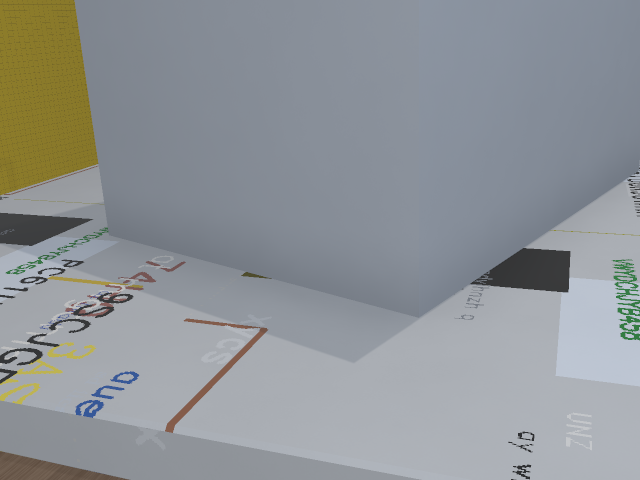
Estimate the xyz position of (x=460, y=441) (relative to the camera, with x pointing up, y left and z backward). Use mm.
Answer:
(-70, -49, -236)

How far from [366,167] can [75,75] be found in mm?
2756

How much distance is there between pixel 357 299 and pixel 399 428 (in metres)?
0.118

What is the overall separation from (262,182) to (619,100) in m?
0.319

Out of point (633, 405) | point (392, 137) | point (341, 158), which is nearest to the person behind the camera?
point (633, 405)

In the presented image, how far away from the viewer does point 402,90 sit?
30.6 centimetres

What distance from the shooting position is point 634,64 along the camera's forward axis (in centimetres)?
54.9

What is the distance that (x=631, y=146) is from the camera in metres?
0.581

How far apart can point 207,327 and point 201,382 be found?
0.178 feet

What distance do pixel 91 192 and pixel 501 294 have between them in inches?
16.28

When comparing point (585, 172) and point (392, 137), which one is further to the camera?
point (585, 172)

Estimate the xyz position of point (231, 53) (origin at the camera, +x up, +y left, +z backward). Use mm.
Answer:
(101, 48, -367)

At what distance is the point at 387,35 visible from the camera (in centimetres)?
30.3

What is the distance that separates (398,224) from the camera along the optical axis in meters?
0.327

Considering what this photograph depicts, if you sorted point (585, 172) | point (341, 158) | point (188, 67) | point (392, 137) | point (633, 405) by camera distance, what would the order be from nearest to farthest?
point (633, 405) < point (392, 137) < point (341, 158) < point (188, 67) < point (585, 172)

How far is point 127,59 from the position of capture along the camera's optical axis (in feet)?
1.393

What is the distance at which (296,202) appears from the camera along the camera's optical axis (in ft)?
1.200

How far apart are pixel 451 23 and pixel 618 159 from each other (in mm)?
308

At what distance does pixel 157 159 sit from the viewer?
1.419ft

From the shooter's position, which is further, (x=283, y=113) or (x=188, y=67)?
(x=188, y=67)

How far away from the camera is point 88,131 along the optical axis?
2.897 m

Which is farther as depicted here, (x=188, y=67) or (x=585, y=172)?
(x=585, y=172)

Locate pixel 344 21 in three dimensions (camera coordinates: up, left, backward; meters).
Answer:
(0.102, -0.011, -0.315)
